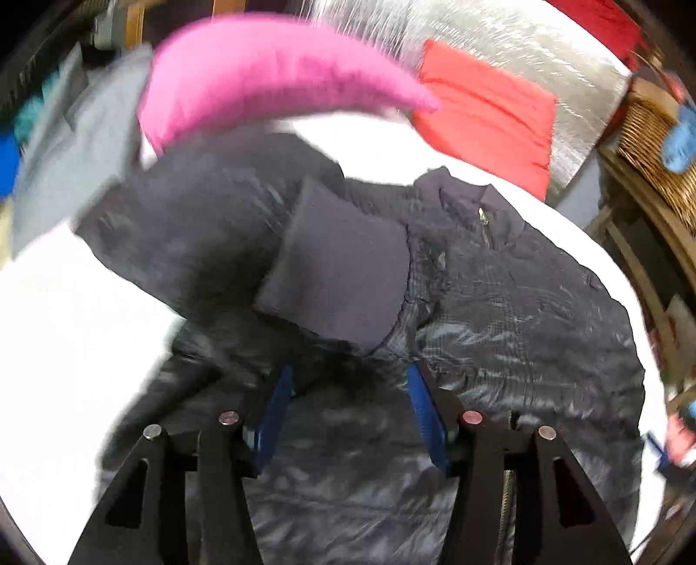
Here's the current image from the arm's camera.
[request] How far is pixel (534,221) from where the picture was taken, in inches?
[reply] About 13.9 inches from the camera.
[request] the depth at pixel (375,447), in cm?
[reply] 12.4 centimeters.
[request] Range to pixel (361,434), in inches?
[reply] Close to 5.0 inches.
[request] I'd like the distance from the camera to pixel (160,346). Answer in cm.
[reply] Looks like 14.1 centimeters.
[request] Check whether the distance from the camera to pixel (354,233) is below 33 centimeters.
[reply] Yes
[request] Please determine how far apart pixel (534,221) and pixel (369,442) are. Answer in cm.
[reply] I get 42.9 centimeters.
